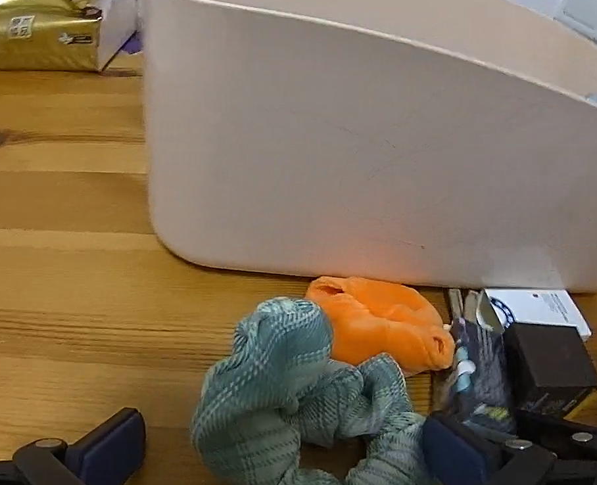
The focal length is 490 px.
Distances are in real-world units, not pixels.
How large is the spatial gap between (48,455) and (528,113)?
169 millimetres

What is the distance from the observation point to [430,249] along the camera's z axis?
202 mm

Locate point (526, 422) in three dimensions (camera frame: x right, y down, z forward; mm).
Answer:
(81, 61, 152)

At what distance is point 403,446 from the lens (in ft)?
0.43

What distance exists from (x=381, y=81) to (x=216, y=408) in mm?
104

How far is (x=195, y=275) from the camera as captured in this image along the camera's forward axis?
211mm

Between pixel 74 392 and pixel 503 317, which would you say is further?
pixel 503 317

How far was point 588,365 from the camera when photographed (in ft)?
0.58

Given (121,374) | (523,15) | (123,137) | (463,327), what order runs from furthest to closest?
1. (523,15)
2. (123,137)
3. (463,327)
4. (121,374)

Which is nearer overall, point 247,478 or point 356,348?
point 247,478

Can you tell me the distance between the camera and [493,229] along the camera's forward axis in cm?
19.6

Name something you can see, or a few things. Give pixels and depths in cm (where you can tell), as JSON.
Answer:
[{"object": "orange scrunchie", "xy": [384, 331], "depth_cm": 17.8}, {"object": "green plaid scrunchie", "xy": [305, 430]}, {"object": "tall beige bin", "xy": [351, 154], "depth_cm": 16.2}]

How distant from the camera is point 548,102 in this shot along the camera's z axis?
147 mm

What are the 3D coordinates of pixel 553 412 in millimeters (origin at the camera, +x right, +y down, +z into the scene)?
(108, 68, 177)

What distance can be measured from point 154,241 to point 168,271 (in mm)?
19

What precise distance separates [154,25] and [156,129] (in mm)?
40

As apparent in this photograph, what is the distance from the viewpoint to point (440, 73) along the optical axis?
139 mm

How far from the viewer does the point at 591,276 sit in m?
0.24
